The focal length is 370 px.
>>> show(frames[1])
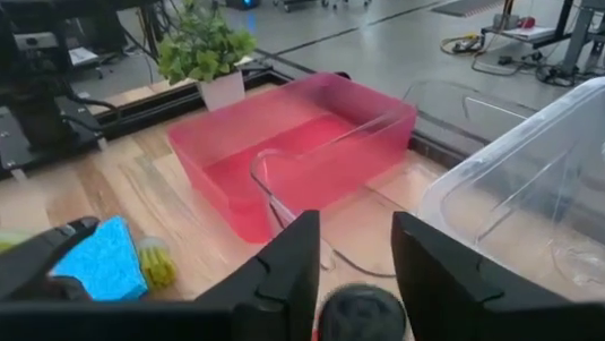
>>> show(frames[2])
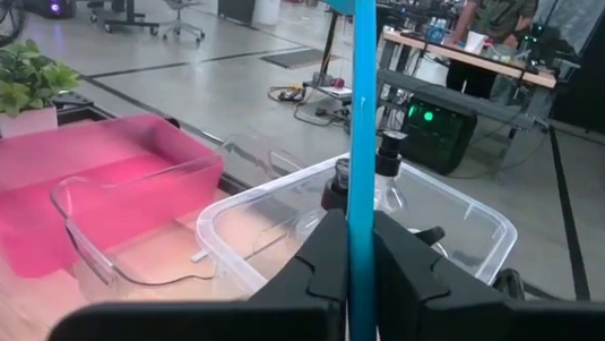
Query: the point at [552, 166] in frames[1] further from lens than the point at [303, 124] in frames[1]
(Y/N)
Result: N
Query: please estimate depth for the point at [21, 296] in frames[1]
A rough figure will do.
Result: 5 inches
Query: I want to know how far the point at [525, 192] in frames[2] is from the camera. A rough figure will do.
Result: 112 inches
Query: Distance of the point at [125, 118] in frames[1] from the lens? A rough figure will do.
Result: 23 inches
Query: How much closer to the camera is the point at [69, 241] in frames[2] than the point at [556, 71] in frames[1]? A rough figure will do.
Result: 91 inches
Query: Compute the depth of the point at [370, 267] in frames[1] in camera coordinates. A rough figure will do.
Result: 14 inches
